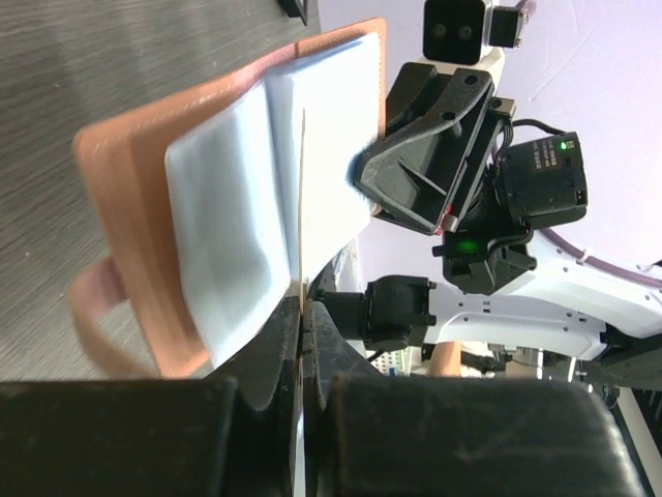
Checking: how far is the spot at pixel <396, 228> from the spot at pixel <132, 204>?
[A] 0.36 meters
[B] 0.76 meters
B
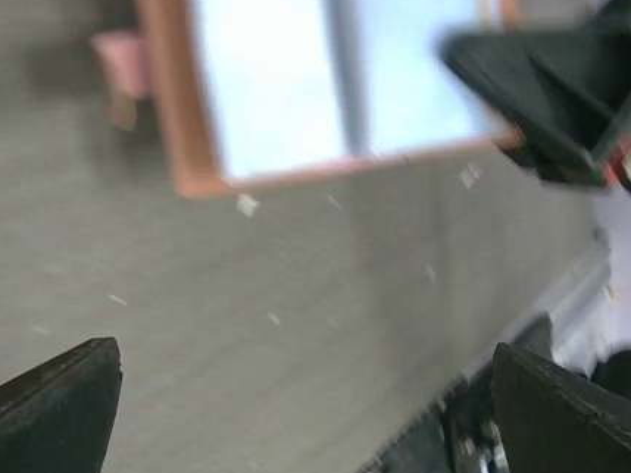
Checking: how far is the spot at pixel <215, 75> from the spot at pixel <453, 44>?
[A] 0.10 meters
[B] 0.07 meters
A
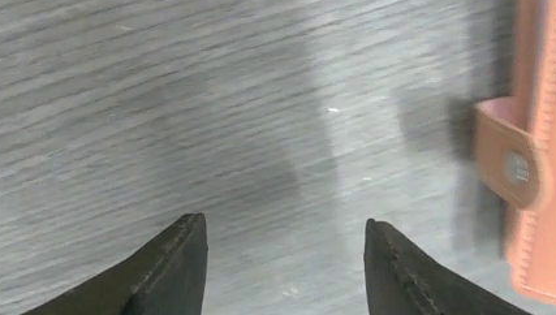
Checking: how far is the spot at pixel <39, 167> from the spot at pixel <551, 100>?
[A] 0.45 meters
[B] 0.26 meters
[C] 0.15 meters
C
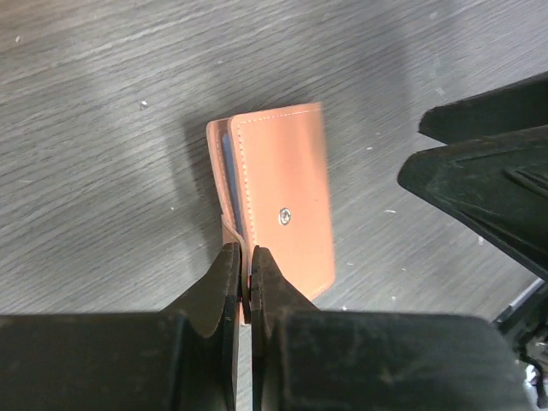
Checking: how far is the spot at pixel <20, 97> from the spot at pixel <457, 169>?
[A] 0.17 meters
[B] 0.28 meters
A
